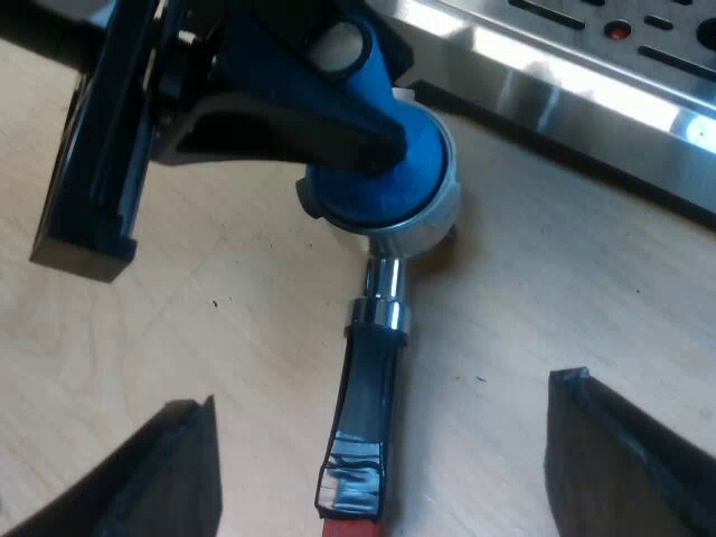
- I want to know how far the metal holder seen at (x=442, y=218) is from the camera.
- 255 mm
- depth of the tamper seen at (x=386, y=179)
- 240 mm
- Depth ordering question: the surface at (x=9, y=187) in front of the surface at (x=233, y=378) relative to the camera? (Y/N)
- N
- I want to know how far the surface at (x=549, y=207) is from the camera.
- 313 mm
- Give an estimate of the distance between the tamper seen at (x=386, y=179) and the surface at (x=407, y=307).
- 56 mm
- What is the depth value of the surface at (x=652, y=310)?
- 282 mm
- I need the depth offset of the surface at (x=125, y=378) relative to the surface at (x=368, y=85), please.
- 110 mm
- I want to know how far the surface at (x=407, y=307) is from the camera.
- 270 mm
